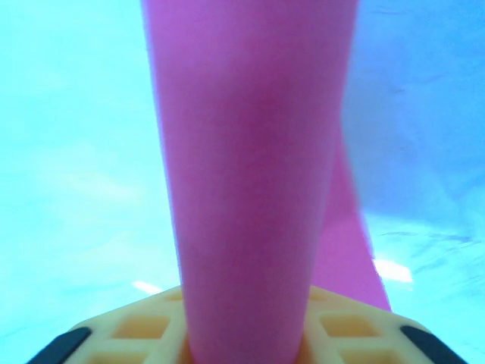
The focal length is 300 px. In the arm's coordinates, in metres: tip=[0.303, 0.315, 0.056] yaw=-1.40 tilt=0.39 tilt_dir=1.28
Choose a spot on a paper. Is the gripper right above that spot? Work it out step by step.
Paper: pixel (250, 167)
Spot straight below the gripper: (277, 234)
Gap right in the picture ≈ 0.014 m, after correcting for the viewing angle (in raw pixels, the point is left of the landing spot)
Gap up in the picture ≈ 0.050 m
Picture right, in the arm's axes = (cos(yaw), sin(yaw)) = (cos(-1.40), sin(-1.40)) = (0.170, -0.985)
Picture up, in the arm's axes = (-sin(yaw), cos(yaw)) = (0.985, 0.170)
Move = gap right × picture right + gap up × picture up = 0.014 × (0.170, -0.985) + 0.050 × (0.985, 0.170) = (0.052, -0.005) m
Target = tip + move = (0.303, 0.315) + (0.052, -0.005) = (0.355, 0.310) m
Length of the move = √(0.052² + (-0.005)²) = 0.052 m
Lined up (within 0.02 m)? 0.052 ≥ 0.02, so no
